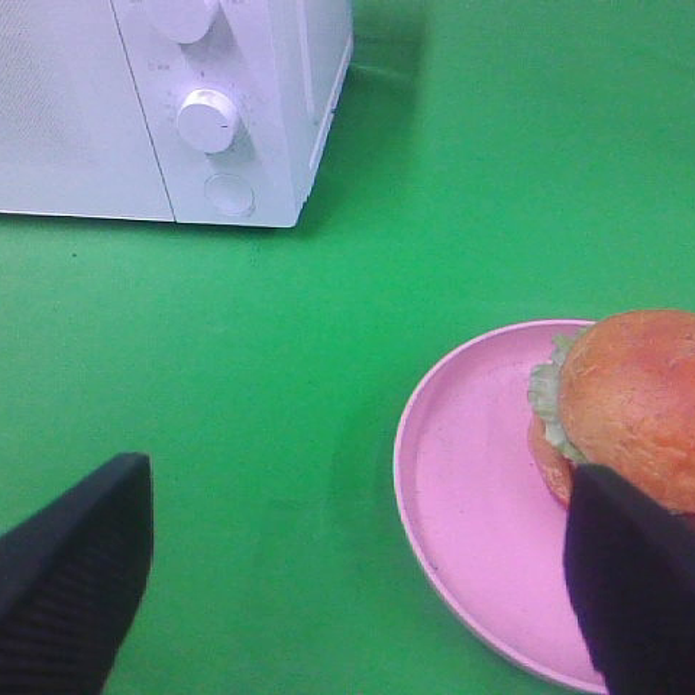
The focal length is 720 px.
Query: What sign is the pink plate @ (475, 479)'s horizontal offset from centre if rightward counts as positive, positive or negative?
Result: Positive
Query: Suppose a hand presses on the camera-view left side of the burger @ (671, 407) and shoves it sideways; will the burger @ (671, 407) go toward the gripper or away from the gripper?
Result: Away from the gripper
